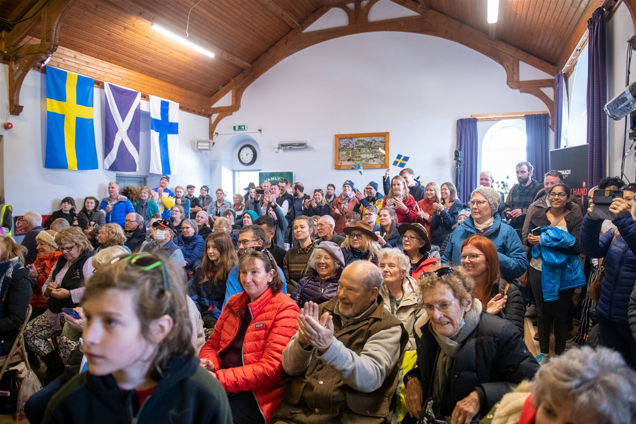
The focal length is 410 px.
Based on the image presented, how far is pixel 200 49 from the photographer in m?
7.68

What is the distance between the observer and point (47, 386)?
2.11 m

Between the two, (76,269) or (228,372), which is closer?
(228,372)

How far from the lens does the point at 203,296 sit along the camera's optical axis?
329cm

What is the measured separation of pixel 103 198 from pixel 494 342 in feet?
26.3

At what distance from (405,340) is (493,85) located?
8133mm

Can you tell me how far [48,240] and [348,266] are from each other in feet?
10.2

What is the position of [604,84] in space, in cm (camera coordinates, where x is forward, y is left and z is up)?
(421, -292, 131)

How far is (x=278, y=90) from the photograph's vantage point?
10.2 m

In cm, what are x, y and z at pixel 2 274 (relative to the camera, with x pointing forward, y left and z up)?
(259, 198, -39)

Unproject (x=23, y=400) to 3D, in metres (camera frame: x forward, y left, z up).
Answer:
(2.66, 1.90, -1.22)

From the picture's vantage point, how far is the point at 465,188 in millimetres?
8695

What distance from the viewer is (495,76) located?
8539 mm

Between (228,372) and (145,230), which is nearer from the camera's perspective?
(228,372)

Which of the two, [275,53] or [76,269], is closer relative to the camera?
[76,269]

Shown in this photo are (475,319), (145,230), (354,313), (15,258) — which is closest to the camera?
(475,319)

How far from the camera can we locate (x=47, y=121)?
693 cm

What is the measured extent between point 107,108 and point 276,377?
7.68 metres

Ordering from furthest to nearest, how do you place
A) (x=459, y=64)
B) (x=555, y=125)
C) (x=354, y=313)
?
(x=459, y=64) > (x=555, y=125) > (x=354, y=313)

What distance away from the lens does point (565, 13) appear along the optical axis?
18.1ft

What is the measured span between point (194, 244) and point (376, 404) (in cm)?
321

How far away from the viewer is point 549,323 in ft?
10.8

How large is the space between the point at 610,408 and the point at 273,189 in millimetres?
6524
